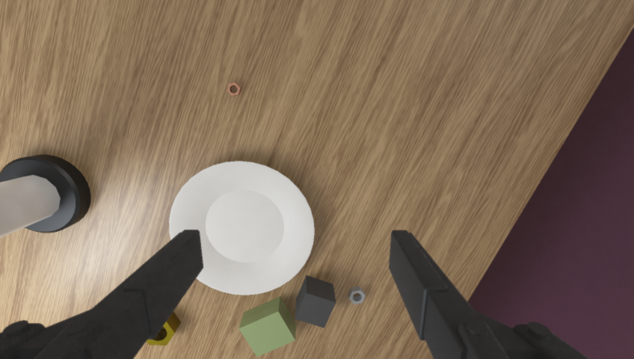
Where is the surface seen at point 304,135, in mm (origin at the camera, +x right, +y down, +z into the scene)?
(-14, -51, 341)

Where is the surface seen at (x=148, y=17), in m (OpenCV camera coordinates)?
(-0.177, -0.170, 0.306)

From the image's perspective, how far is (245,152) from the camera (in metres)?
0.343

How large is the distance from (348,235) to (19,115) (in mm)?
401

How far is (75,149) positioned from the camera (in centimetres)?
33.5

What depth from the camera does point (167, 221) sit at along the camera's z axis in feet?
1.180

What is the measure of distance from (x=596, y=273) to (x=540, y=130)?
0.266m

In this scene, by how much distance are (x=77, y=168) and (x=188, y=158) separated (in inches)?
5.09

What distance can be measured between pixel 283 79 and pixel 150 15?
0.497 ft

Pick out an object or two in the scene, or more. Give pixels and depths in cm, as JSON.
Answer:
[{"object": "plate", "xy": [245, 226], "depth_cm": 36.1}, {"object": "nut", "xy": [230, 87], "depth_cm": 32.1}, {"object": "block", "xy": [315, 301], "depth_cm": 35.0}]

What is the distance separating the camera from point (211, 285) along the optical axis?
1.189 ft

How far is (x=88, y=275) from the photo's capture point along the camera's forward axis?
1.224ft

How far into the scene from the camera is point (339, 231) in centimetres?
37.2

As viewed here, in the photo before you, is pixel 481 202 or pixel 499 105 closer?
pixel 499 105

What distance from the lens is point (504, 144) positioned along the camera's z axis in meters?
0.353

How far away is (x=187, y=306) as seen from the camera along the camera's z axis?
389 millimetres
